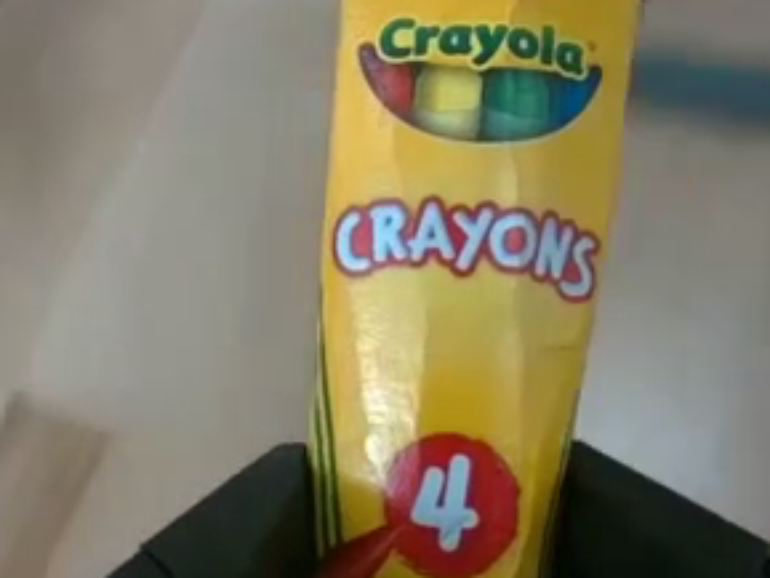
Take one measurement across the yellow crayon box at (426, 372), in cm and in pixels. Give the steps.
Actual span ~ 2.8 cm
Edges: (317, 363), (580, 385)
Span in the image = sqrt((580 - 317)**2 + (385 - 363)**2) = 264 px
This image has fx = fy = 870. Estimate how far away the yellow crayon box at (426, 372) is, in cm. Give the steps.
Depth = focal length * actual span / span in the image = 870 * 2.8 / 264 = 9.2 cm
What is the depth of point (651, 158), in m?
0.18
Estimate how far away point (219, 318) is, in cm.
17.8
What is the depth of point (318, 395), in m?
0.10
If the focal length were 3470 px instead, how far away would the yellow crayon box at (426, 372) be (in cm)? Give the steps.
Depth = focal length * actual span / span in the image = 3470 * 2.8 / 264 = 36.8 cm
